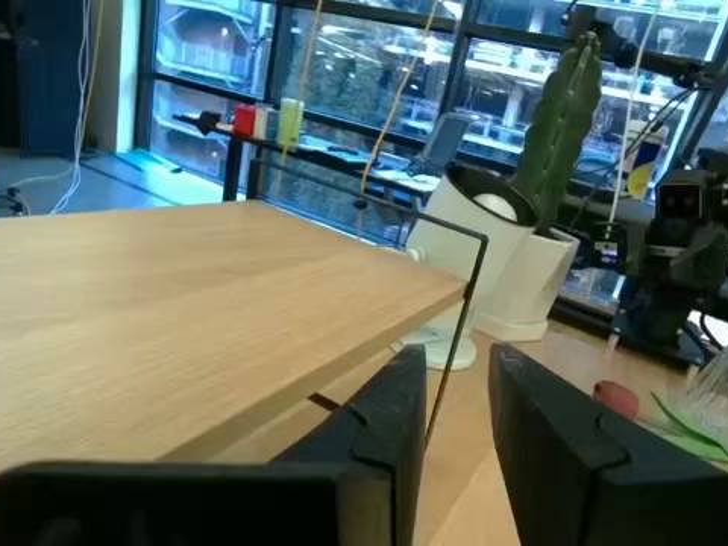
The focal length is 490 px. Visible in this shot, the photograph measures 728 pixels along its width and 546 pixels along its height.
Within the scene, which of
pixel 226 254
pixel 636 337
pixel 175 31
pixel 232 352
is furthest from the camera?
pixel 175 31

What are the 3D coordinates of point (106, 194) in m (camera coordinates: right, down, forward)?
(-1.822, -0.556, 3.626)

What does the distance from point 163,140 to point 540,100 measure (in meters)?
4.74

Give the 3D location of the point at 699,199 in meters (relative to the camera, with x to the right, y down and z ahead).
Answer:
(0.376, -0.083, 0.520)

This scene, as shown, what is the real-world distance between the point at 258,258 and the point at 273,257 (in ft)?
0.04

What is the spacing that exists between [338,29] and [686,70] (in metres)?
3.05

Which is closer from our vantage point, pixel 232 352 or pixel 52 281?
pixel 232 352

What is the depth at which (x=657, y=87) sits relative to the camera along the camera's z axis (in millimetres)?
1244

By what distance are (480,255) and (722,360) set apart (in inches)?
15.16

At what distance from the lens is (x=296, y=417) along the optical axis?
0.40 meters

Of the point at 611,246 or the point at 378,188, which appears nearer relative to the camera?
the point at 611,246

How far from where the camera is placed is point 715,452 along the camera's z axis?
1.520 feet

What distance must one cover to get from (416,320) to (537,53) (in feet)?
11.63

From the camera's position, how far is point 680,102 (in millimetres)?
1136

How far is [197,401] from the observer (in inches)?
6.21

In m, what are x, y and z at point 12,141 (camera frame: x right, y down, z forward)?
(-2.609, -0.978, 3.842)

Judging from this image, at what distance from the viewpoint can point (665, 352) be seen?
0.65 metres

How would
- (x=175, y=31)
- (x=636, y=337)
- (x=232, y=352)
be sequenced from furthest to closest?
(x=175, y=31)
(x=636, y=337)
(x=232, y=352)

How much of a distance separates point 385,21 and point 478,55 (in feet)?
2.36

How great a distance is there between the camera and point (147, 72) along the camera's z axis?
4.59m

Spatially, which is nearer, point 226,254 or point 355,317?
point 355,317

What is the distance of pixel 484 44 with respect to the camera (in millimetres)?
3384

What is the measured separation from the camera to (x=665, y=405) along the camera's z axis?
541mm
